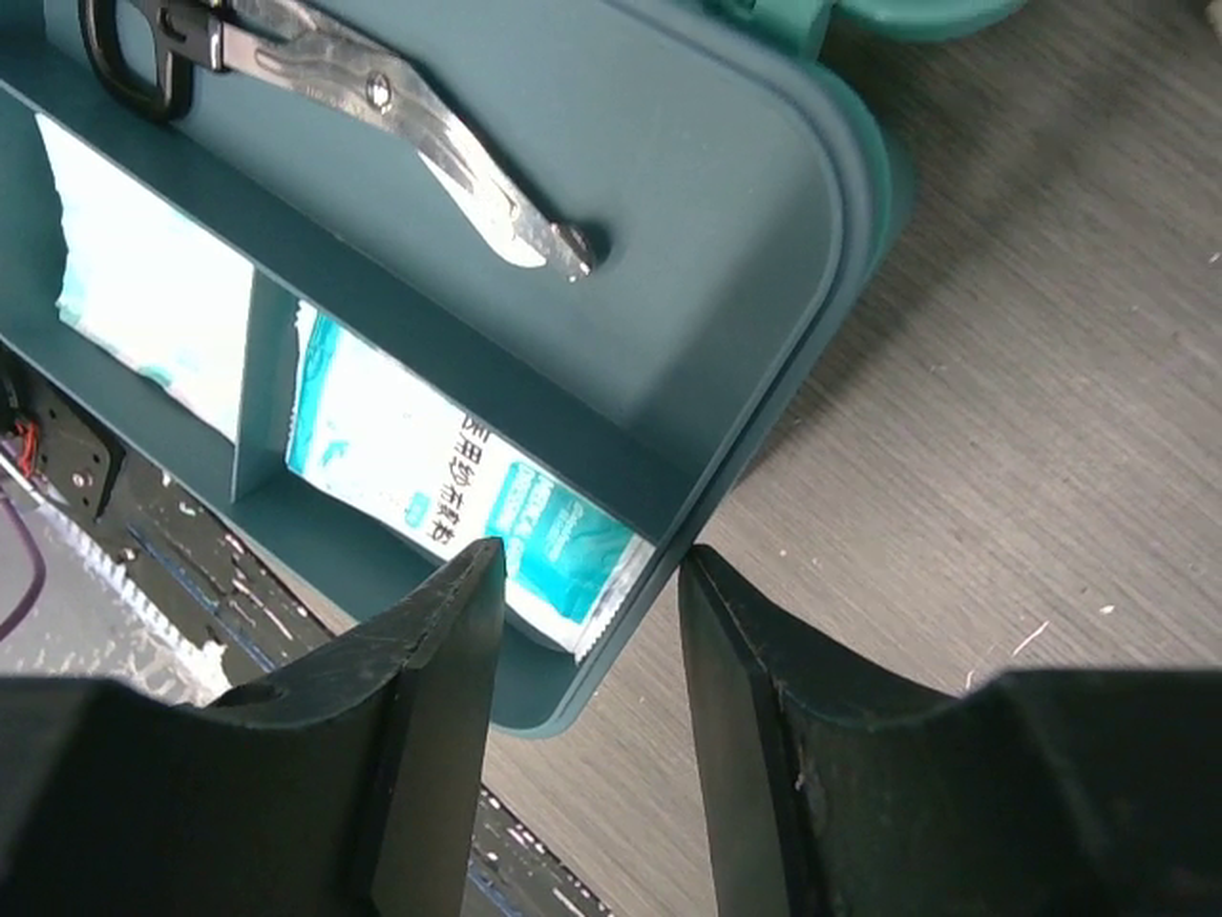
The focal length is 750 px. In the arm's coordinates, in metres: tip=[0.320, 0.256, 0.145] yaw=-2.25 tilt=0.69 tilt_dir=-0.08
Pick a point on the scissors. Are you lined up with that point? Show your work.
Scissors: pixel (325, 62)
Spot straight below the gripper: (630, 520)
Gap right in the image ≈ -0.069 m
Gap up in the image ≈ 0.097 m
Image right, in the arm's axes = (cos(yaw), sin(yaw)) = (cos(-2.25), sin(-2.25)) = (-0.628, -0.778)
Image up, in the arm's axes = (-sin(yaw), cos(yaw)) = (0.778, -0.628)
Move = gap right · image right + gap up · image up = -0.069 · (-0.628, -0.778) + 0.097 · (0.778, -0.628) = (0.119, -0.007) m
Target = tip + move = (0.320, 0.256) + (0.119, -0.007) = (0.439, 0.249) m
Distance to move = √(0.119² + (-0.007)²) = 0.119 m
Lined up (within 0.02 m)? 0.119 ≥ 0.02, so no
